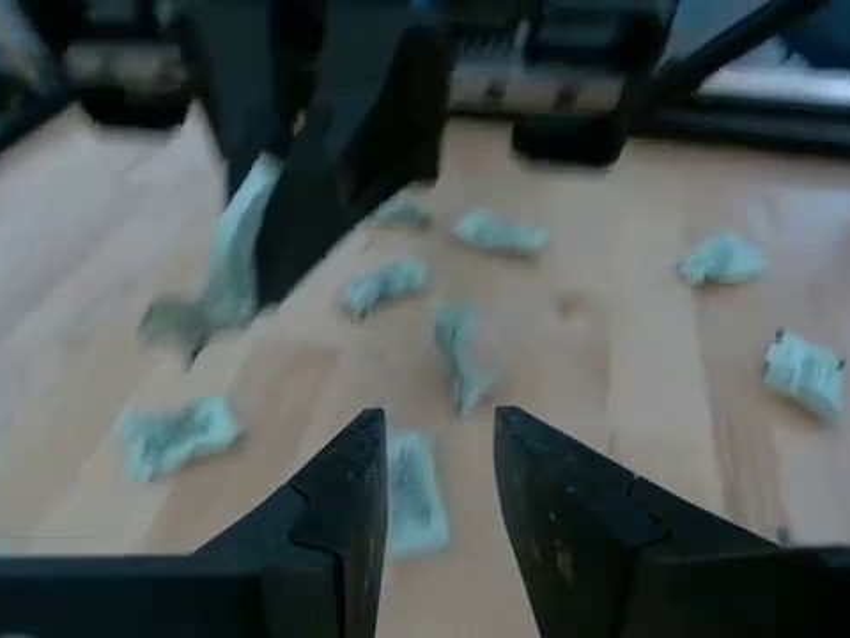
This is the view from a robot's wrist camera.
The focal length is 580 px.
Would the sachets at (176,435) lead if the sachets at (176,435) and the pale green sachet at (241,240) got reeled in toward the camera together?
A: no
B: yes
A
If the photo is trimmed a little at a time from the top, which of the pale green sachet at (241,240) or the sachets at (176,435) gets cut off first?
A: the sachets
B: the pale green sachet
B
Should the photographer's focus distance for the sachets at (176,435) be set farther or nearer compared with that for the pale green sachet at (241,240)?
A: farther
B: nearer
A
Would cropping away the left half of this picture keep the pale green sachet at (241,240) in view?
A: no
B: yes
A
